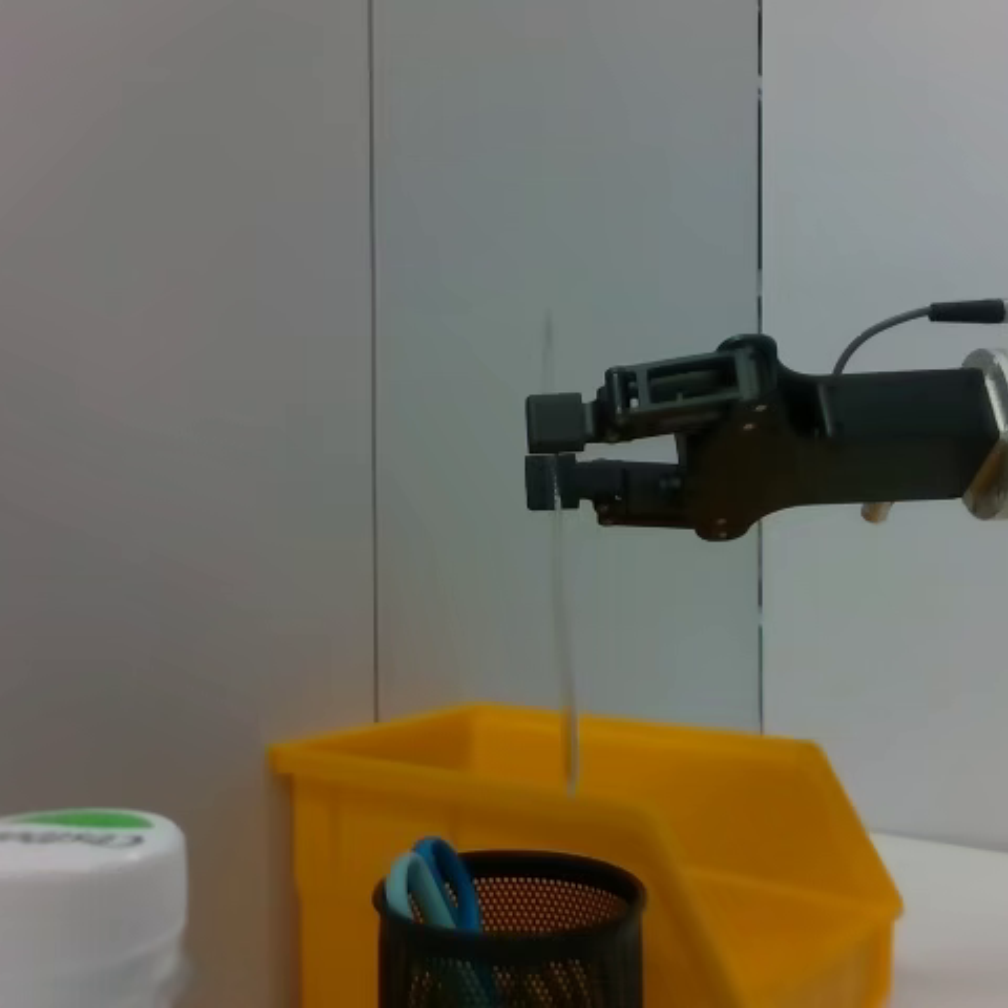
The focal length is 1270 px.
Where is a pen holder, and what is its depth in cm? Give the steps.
Position in the image: (559, 939)
Opposite edges: (381, 930), (639, 930)
Apparent size = 639 − 381 = 258 px
Actual size ≈ 7.4 cm
Distance = focal length × actual size / apparent size = 1270 × 7.4 / 258 = 36.4 cm
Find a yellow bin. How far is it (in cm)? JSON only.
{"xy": [773, 908], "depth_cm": 53.0}
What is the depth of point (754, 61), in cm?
90.5
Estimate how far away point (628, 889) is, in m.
0.400
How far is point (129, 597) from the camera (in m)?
0.472
